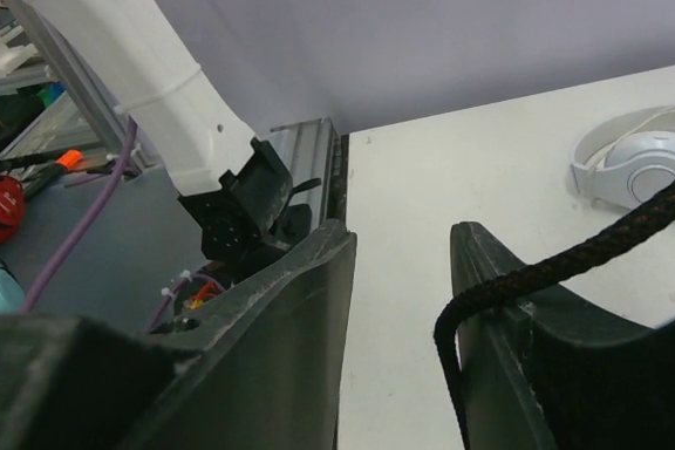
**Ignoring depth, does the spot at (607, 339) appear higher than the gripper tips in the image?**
No.

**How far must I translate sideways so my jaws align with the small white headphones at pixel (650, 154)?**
I'd say 21.8 cm right.

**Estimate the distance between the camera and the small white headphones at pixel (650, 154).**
Looks like 45.4 cm.

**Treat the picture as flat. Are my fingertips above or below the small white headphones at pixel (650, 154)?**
The fingertips appear below the small white headphones at pixel (650, 154) in the picture.

